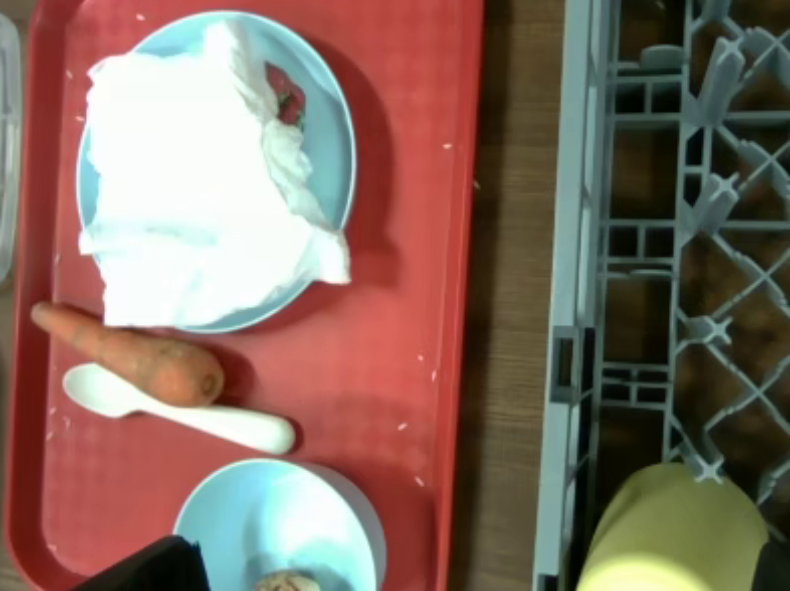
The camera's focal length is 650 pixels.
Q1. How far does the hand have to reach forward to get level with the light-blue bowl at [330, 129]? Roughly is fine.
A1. 12 in

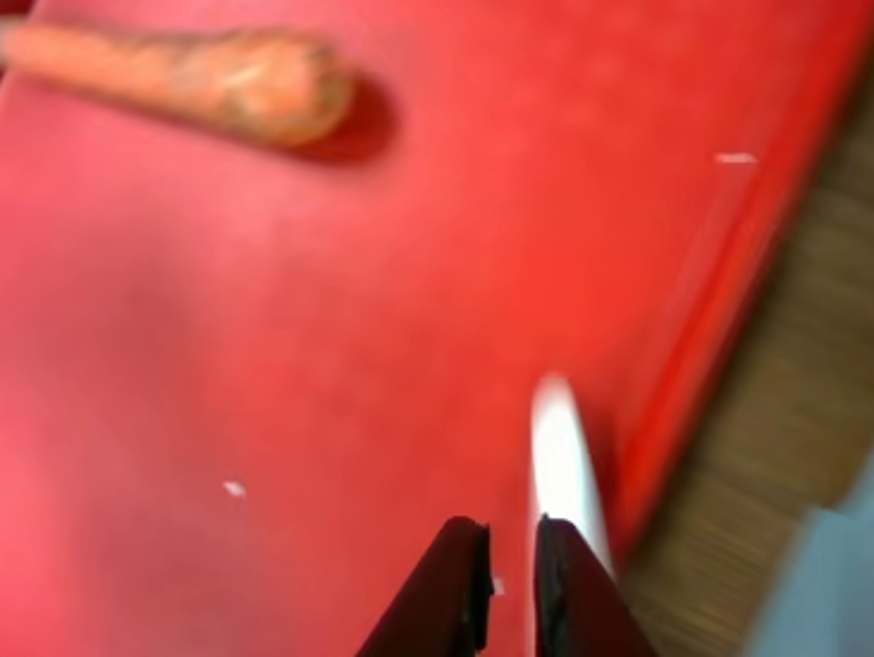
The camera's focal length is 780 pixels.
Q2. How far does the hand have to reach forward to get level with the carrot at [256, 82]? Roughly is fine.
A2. 7 in

